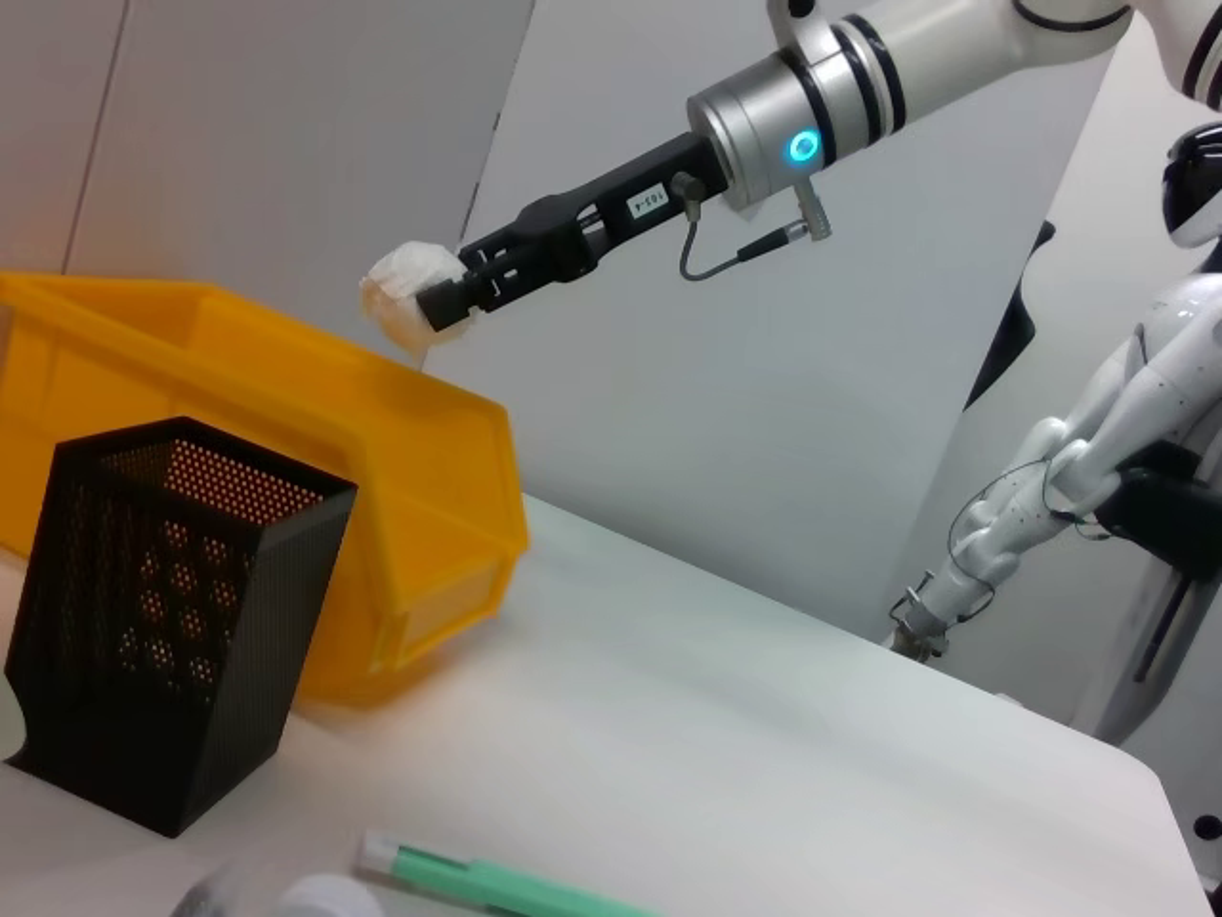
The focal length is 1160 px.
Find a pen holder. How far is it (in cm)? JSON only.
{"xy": [188, 543], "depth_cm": 35.2}
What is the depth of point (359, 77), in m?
0.696
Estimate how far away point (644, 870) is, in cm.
45.0
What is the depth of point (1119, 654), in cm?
206.1
